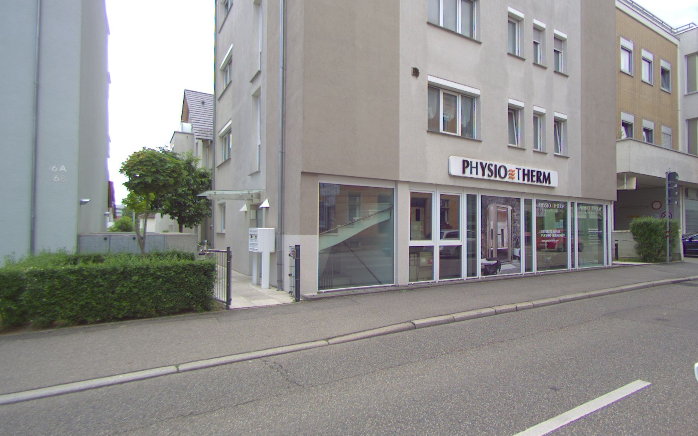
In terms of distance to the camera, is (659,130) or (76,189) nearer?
(76,189)

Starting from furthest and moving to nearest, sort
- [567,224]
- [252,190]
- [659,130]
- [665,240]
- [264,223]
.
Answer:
[659,130], [665,240], [567,224], [252,190], [264,223]

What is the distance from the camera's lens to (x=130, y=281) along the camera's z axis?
592 centimetres

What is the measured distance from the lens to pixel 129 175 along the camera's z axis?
718 centimetres

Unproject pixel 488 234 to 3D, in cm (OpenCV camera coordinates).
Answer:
(421, 47, 1112)

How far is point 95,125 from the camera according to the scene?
572 inches

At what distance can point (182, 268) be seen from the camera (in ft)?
20.8

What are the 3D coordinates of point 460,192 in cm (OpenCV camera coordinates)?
(317, -68, 1050)

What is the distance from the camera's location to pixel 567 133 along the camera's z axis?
42.8 ft

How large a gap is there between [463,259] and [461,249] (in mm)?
287

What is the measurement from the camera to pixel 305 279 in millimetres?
7922

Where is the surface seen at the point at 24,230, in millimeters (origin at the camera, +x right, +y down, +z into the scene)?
(-7735, 287, 8949)

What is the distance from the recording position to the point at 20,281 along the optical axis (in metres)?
5.46

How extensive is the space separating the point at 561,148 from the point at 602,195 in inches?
116

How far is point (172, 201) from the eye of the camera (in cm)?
2104

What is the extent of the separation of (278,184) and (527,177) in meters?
7.86

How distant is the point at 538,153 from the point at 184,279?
11.2 metres

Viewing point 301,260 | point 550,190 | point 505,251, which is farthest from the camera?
point 550,190

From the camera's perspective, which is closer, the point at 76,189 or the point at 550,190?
the point at 76,189

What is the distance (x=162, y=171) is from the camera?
746 cm

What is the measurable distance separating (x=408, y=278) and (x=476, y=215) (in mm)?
3012

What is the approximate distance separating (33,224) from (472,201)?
37.3 ft

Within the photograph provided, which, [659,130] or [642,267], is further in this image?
[659,130]
